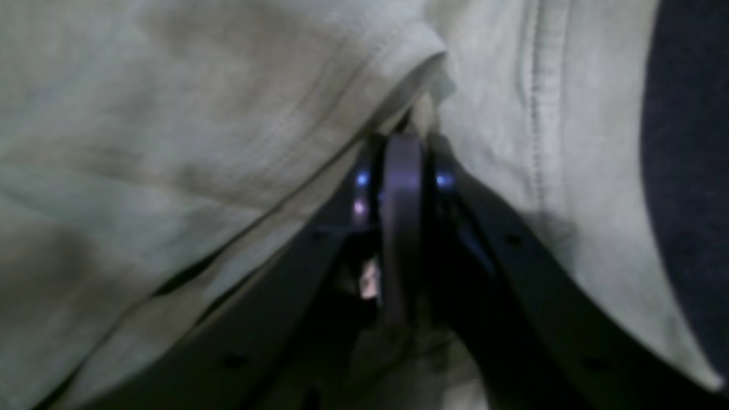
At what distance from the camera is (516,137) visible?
0.340 ft

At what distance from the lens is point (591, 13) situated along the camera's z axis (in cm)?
10.6

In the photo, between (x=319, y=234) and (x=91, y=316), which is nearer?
(x=319, y=234)

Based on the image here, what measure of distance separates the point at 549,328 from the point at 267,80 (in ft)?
0.284

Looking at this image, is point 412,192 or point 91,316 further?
point 91,316

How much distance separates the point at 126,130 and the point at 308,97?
0.048m

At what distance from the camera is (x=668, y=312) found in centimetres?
11.1

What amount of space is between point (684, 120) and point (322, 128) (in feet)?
0.301

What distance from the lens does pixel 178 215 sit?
12.2cm

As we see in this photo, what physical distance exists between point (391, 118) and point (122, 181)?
0.071m

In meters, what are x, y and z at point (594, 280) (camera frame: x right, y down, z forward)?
(0.057, 0.019, 0.106)

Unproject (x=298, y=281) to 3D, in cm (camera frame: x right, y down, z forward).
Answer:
(-1.0, 1.2, 7.4)

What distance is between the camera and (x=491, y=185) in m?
0.106

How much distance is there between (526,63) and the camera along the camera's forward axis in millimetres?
109

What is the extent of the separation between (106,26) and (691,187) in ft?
0.530

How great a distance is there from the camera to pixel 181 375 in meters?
0.059

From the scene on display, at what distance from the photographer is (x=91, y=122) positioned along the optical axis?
12.0 centimetres

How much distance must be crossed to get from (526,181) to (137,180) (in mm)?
98

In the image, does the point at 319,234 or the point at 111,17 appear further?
the point at 111,17

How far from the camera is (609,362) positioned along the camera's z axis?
0.180ft

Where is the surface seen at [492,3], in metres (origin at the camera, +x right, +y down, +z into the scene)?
(0.033, -0.051, 0.111)
